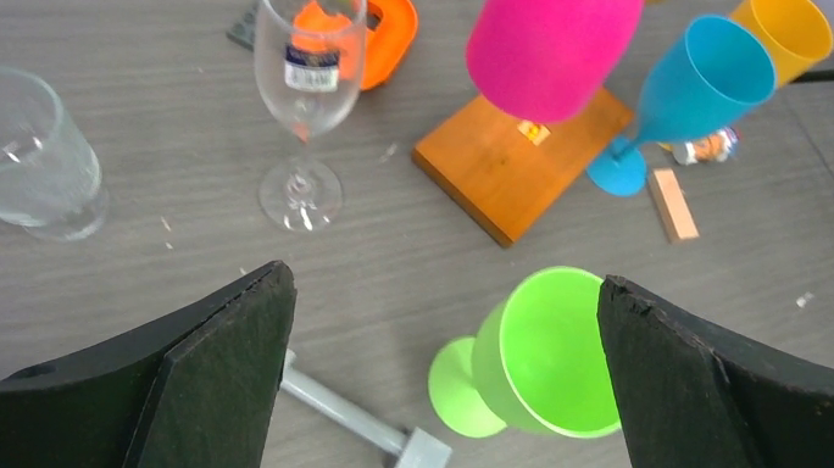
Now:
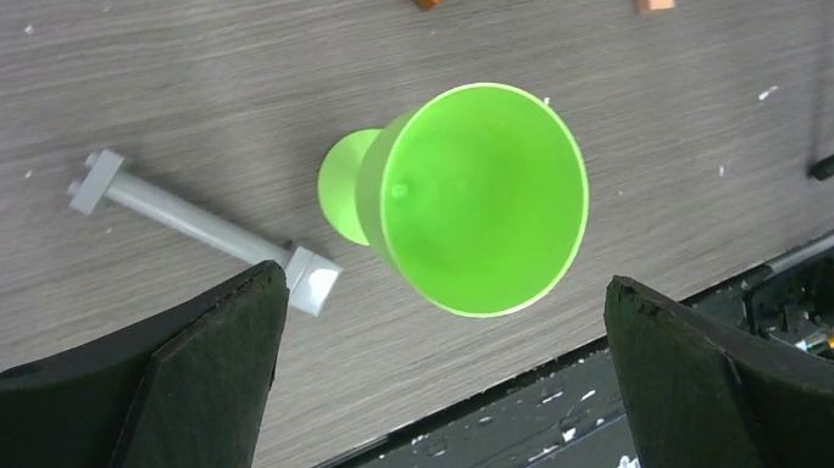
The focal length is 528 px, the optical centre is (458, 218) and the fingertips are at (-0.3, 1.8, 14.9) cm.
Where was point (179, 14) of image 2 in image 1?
[336, 258]
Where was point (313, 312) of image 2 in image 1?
out of view
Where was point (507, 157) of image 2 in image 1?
[583, 339]
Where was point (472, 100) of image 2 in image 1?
[552, 286]
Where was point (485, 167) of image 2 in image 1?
[567, 348]
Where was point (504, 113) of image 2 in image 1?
[577, 297]
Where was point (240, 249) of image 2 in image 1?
[371, 432]
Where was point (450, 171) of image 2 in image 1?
[539, 353]
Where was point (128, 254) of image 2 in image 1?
[280, 438]
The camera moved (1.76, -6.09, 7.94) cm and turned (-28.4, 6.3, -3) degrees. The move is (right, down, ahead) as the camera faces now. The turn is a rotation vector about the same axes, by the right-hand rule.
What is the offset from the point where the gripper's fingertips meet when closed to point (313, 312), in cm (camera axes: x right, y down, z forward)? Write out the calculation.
Match in image 1: out of view, so can't triangulate
Depth by eye ≈ 29.9 cm
Right of the camera = (x − centre x) × depth ÷ focal length = (313 − 458) × 29.9 ÷ 528 = -8.2 cm
Down from the camera = (y − centre y) × depth ÷ focal length = (312 − 218) × 29.9 ÷ 528 = 5.3 cm
From the fingertips = (right, down, depth) − fingertips = (-8.2, 5.3, 29.9) − (-0.3, 1.8, 14.9) = (-7.9, 3.5, 15.0) cm
Is that point where the fingertips would close? no
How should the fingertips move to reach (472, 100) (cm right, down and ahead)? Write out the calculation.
Match in image 1: (552, 286)
Lens distortion: small
Corrected for the turn = (552, 286) rotated by (28.4, -6.3, 3) degrees = (499, 19)
Disparity in y = 19 − 100 = -81 px
Pixels from centre = 19 − 218 = -199 px
Depth = (focal length × move down − pixels from centre × move ahead) ÷ disparity = (528 × (-6.09) − (-199) × 7.94) ÷ (-81) = (-3215.52 − (-1580.06)) ÷ (-81) = -1635.46 ÷ (-81) = 20.2 cm
Right of the camera = (x − centre x) × depth ÷ focal length = (472 − 458) × 20.2 ÷ 528 = 0.5 cm
Down from the camera = (y − centre y) × depth ÷ focal length = (100 − 218) × 20.2 ÷ 528 = -4.5 cm
From the fingertips = (right, down, depth) − fingertips = (0.5, -4.5, 20.2) − (-0.3, 1.8, 14.9) = (0.8, -6.3, 5.3) cm
Is that point where the fingertips would close? no
